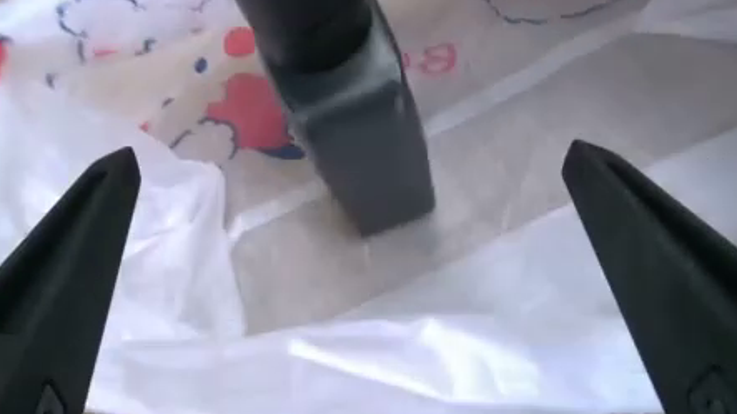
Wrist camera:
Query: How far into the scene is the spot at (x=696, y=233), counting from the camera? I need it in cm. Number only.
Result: 9.3
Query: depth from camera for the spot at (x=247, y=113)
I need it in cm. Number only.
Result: 23.0
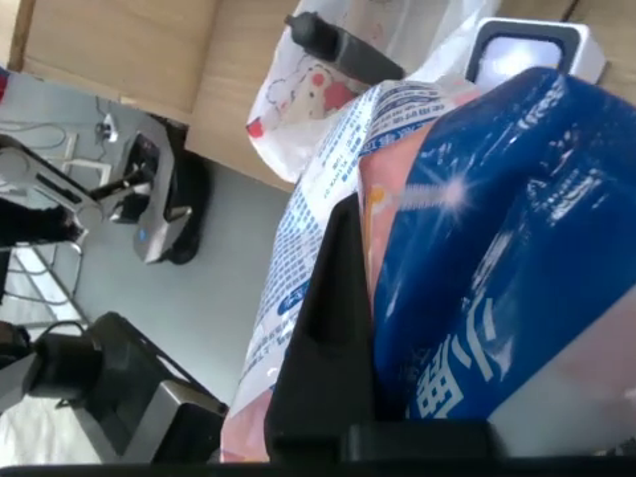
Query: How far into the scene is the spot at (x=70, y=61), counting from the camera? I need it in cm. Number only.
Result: 66.3
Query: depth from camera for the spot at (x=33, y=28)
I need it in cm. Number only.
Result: 62.2
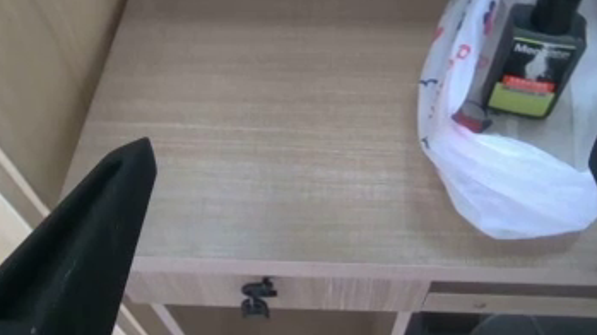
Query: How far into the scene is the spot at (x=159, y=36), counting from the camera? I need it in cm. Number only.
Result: 56.7
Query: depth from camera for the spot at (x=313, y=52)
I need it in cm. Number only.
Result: 55.1
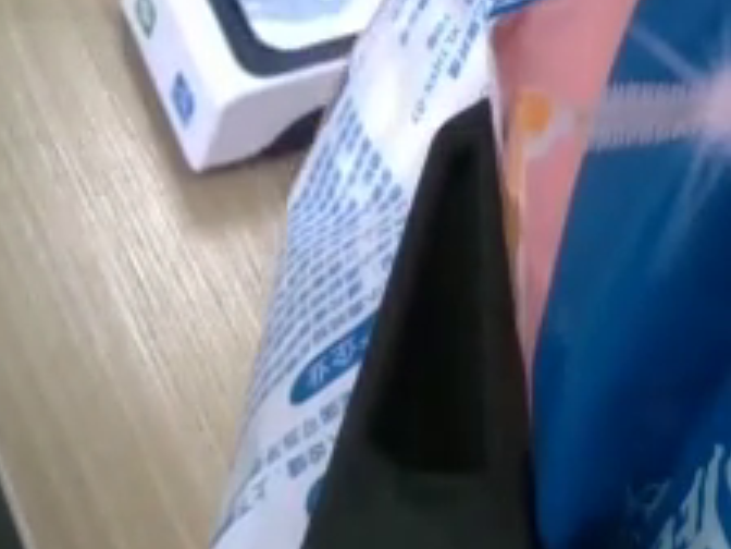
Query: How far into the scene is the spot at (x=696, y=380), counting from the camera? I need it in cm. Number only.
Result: 6.9
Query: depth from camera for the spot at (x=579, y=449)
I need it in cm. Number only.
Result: 7.3
